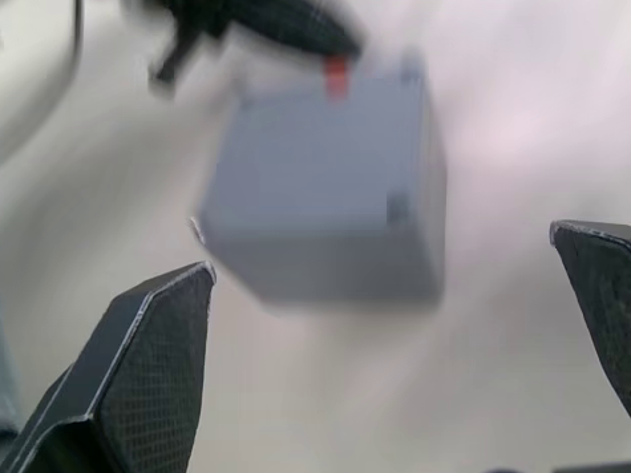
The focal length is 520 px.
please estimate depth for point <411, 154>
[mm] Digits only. 174
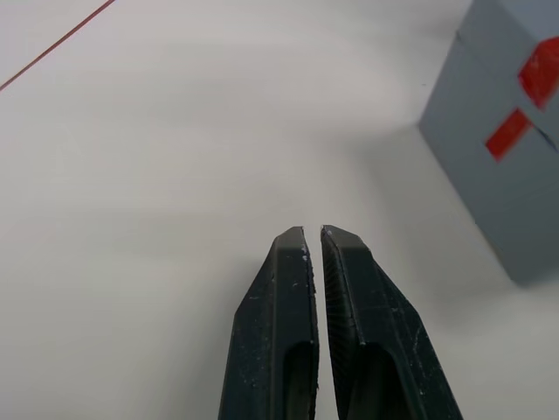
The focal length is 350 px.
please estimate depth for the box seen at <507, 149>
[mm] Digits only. 116
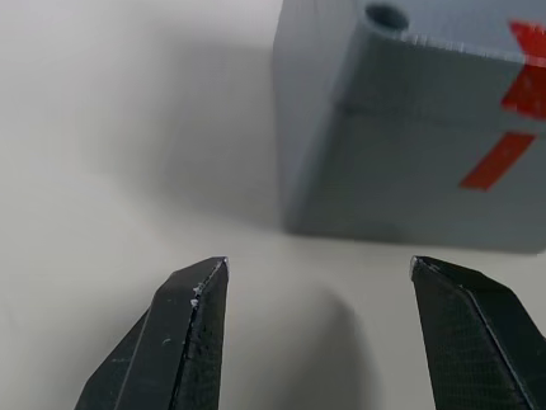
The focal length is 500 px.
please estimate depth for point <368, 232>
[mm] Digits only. 124
